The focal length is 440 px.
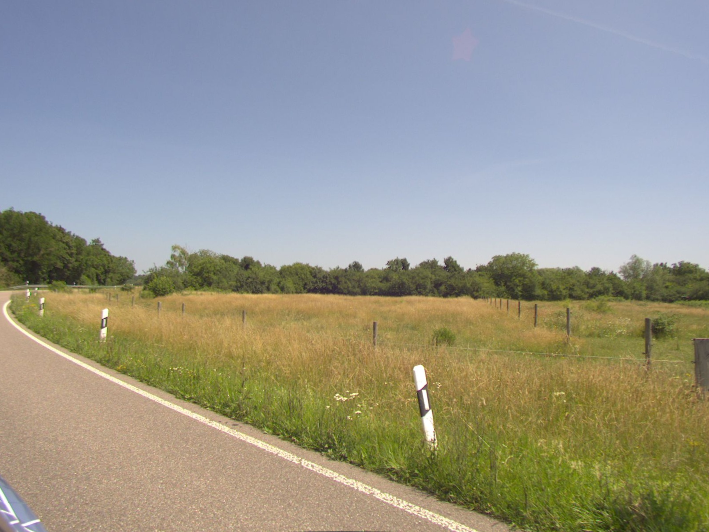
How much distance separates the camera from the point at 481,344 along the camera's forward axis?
69.0 feet

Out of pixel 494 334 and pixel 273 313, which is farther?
pixel 273 313

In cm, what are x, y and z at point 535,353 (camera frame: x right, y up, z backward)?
(692, -323, -1699)

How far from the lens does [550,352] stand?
1632cm

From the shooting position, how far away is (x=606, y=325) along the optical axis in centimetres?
2691

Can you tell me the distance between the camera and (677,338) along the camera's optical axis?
23.3 meters

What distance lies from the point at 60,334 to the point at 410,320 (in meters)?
23.6

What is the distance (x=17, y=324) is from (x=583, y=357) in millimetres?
20656

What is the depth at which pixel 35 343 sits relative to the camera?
11.2 meters

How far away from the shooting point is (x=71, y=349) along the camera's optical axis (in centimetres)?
1031

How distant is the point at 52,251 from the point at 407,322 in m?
69.2

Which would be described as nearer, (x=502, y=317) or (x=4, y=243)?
(x=502, y=317)

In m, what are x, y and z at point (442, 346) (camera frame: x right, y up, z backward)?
(3.64, -3.24, -18.40)

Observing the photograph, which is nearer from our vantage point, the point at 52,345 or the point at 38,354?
the point at 38,354

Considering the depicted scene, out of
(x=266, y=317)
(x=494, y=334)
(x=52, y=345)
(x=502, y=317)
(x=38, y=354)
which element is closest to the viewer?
(x=38, y=354)

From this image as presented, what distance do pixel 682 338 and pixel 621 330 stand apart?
2.69 metres

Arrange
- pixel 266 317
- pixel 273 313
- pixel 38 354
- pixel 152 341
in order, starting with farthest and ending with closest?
1. pixel 273 313
2. pixel 266 317
3. pixel 152 341
4. pixel 38 354

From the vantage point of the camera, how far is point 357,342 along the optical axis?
756 inches

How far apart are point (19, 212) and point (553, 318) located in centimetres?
7988

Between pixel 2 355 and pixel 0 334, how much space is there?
481 cm

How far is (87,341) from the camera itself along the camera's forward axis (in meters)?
10.7

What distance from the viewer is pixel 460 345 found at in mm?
20126

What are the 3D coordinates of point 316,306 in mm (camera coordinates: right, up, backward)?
(-3699, -3880, -43345)
